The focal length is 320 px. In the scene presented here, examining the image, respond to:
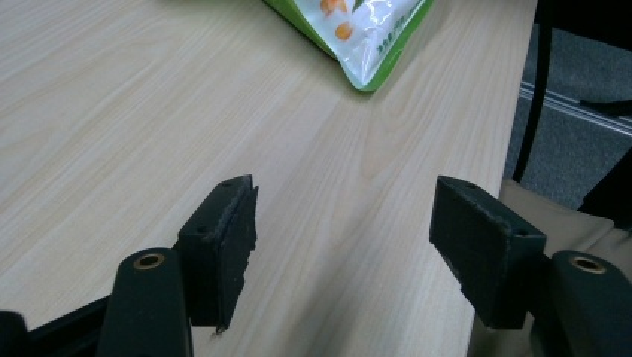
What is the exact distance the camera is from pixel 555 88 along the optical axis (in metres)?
1.164

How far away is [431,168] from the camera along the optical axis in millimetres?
183

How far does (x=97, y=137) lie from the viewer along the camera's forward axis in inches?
7.06

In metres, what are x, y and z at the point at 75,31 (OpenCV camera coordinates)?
(-0.168, -0.103, 0.224)

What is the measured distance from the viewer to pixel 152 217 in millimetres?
157

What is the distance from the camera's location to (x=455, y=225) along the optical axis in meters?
0.089

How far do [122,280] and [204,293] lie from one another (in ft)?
0.056

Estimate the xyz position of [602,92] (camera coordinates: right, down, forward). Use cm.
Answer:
(104.2, -31.3, 116.7)

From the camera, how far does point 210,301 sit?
2.84 inches

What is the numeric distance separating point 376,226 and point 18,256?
0.164m

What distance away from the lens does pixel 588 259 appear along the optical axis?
0.065 meters

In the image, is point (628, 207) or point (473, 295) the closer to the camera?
point (473, 295)

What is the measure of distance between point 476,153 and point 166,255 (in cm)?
17.8

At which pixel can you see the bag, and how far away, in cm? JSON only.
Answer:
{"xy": [358, 30], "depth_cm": 20.9}

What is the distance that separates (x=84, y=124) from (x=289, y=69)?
0.418 feet

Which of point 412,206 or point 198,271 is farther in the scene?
point 412,206

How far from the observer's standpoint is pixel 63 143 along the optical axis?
6.93 inches

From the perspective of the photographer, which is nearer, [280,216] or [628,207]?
[280,216]
